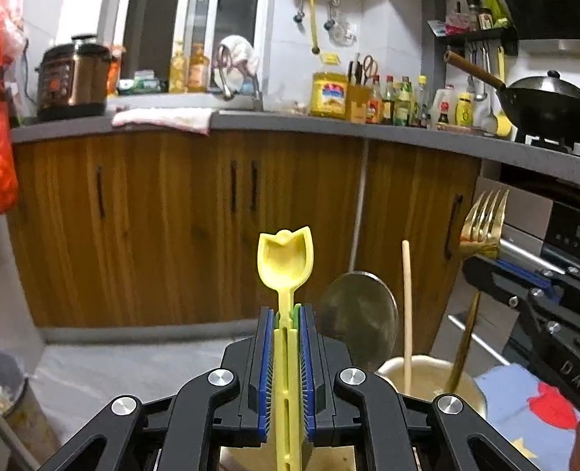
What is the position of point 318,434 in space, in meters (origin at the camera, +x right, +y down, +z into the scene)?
(0.007, 0.047, 0.064)

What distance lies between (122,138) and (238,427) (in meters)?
0.892

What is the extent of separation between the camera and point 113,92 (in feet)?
3.825

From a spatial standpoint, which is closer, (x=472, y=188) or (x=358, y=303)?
(x=358, y=303)

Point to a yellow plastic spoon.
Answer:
[286, 259]

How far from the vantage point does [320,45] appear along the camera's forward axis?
4.405ft

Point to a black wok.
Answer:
(550, 108)

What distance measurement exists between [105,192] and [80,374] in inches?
24.04

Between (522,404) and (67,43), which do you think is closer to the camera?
(522,404)

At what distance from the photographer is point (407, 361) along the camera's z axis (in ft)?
0.606

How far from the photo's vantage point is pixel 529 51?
0.773 m

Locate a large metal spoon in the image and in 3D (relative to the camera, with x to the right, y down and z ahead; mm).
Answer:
[359, 318], at (29, 35, 129)

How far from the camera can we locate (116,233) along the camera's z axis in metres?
0.848

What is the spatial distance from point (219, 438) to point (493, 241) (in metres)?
0.165

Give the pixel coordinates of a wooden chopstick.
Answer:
(407, 311)

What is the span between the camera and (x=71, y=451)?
4.5 cm

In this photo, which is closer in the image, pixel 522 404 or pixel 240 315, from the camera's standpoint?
pixel 522 404

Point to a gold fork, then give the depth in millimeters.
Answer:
(483,226), 160 millimeters

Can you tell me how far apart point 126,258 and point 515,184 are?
106.2 cm

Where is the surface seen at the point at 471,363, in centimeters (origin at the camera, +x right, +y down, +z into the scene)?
(39.1, 27.3, 55.7)

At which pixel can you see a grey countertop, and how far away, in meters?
(288, 121), 0.880 meters

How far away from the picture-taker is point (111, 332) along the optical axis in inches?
37.77

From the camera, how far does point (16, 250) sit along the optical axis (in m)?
0.741
